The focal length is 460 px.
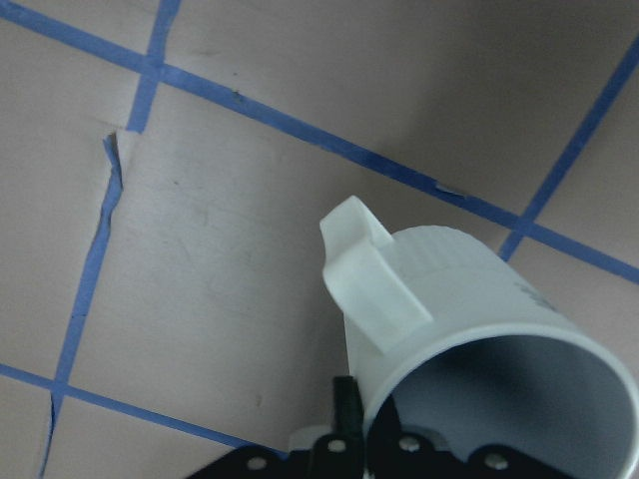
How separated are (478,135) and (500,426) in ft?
0.534

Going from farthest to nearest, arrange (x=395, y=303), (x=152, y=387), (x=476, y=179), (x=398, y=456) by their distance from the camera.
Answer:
(x=152, y=387), (x=476, y=179), (x=395, y=303), (x=398, y=456)

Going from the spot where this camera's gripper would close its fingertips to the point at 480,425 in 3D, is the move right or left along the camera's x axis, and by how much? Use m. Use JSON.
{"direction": "right", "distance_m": 0.052}

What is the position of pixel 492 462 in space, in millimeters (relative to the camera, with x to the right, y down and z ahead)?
(38, 50, 104)

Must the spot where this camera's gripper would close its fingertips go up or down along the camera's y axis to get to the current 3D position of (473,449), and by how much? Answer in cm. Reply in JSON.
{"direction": "down", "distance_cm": 2.5}

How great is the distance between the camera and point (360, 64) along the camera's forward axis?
0.255 metres

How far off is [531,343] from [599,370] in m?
0.042

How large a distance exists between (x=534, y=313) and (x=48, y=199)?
0.906 ft

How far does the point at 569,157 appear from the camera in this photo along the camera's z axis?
277 mm

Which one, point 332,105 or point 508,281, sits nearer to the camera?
point 508,281

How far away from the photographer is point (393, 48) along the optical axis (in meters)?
0.252

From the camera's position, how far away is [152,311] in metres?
0.312

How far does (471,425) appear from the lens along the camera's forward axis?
0.191 meters

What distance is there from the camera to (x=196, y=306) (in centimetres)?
31.1

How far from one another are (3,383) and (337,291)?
1.045 feet

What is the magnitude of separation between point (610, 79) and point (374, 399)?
0.238 m

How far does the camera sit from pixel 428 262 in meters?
0.168

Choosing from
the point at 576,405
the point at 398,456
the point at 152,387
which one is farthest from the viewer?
the point at 152,387

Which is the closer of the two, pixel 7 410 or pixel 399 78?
pixel 399 78

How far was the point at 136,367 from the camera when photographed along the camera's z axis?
329 millimetres

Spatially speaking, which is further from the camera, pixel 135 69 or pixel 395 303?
pixel 135 69

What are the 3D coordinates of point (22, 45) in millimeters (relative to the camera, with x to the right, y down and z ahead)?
(-161, -106, 248)

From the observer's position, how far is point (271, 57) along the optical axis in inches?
9.96

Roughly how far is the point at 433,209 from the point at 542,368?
12.9 cm

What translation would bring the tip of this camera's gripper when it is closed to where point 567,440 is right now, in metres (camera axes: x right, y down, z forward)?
(0.073, 0.012, 0.001)

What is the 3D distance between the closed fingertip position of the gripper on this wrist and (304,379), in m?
0.183

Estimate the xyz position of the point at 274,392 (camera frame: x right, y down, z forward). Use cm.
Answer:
(-3.5, 11.1, 34.0)
